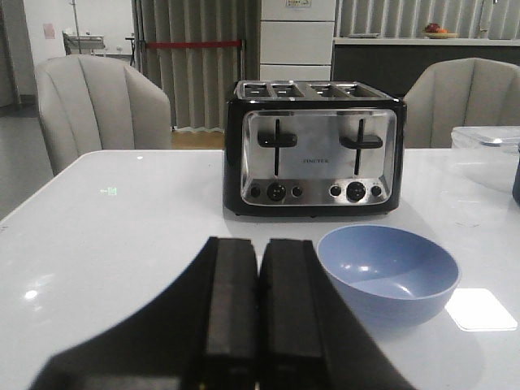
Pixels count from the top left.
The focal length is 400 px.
xyz of the toaster relative to the camera, in m, axes x right, y down, z forward. (0.075, -0.042, 0.554)
